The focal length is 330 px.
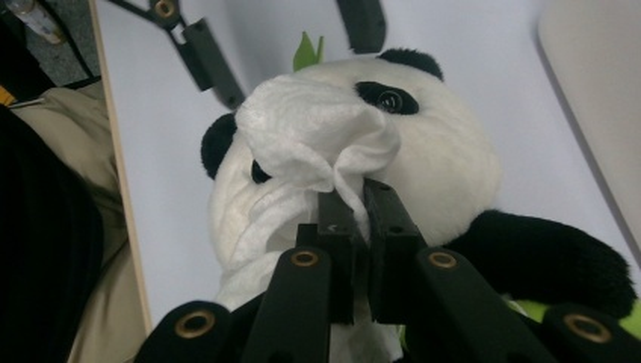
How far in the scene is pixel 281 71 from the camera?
0.814ft

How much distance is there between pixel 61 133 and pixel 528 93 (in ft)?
1.397

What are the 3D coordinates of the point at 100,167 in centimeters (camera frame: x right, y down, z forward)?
(-22.5, -1.6, 33.5)

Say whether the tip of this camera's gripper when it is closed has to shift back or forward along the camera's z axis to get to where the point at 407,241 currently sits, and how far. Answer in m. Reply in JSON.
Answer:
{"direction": "back", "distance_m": 0.037}

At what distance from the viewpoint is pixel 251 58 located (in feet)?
0.823

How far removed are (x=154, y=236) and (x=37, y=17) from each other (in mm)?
1150

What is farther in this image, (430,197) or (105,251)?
(105,251)

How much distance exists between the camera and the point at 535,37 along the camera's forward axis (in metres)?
0.258

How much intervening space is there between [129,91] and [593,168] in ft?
1.120

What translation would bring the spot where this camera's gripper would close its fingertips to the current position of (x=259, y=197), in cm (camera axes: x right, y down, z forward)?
(-3.0, -0.3, 0.3)

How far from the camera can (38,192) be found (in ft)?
0.936

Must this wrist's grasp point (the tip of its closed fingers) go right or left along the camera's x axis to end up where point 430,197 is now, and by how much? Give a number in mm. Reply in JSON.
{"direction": "right", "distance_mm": 26}

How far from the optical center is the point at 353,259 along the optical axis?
0.077 m

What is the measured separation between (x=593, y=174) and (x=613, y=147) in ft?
0.086

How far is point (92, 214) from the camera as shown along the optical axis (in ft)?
1.049

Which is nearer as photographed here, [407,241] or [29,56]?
[407,241]

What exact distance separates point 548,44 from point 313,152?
0.244 m

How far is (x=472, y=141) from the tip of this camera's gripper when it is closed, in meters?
0.050

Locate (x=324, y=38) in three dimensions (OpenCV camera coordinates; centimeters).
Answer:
(0.4, -11.3, 25.6)

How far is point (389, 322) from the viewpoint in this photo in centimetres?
7.8

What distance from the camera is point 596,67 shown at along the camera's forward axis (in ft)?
0.683

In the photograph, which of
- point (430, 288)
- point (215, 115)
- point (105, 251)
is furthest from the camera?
point (105, 251)

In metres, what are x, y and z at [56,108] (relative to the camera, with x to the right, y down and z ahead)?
(-0.279, -0.079, 0.345)

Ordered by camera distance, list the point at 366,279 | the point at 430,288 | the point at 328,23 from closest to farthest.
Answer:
the point at 430,288
the point at 366,279
the point at 328,23

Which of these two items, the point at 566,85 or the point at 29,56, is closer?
the point at 566,85

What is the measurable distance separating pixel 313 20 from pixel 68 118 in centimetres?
27.2

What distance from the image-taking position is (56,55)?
3.393 ft
